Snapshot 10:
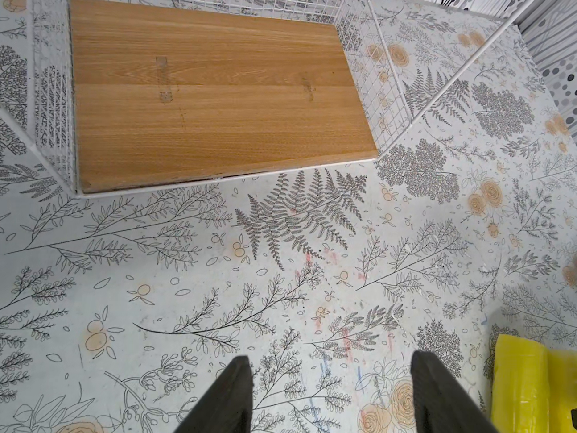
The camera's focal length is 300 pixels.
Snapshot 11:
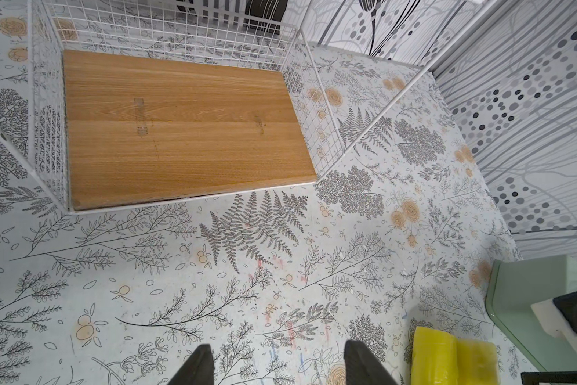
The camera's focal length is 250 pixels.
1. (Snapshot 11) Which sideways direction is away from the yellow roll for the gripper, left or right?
left
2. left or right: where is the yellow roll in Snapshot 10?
right
